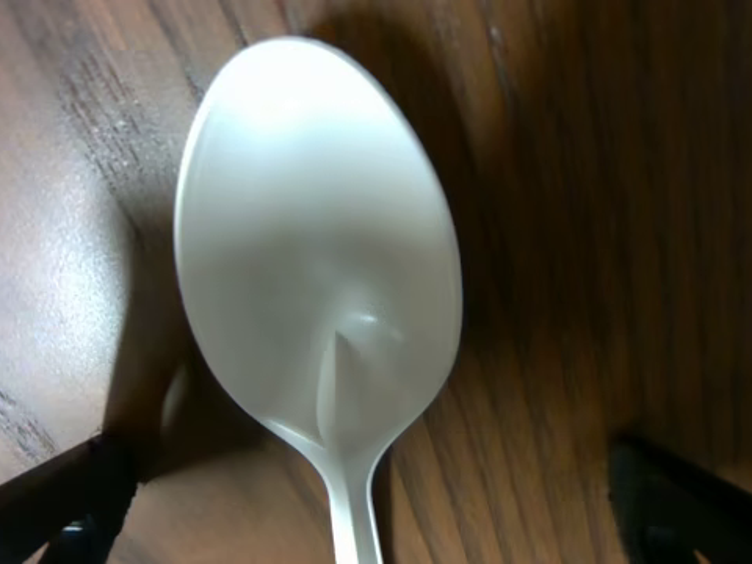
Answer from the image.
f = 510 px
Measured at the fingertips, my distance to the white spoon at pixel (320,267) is 43 mm.
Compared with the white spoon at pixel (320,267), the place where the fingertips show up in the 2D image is lower.
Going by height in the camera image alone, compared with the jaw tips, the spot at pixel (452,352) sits higher.
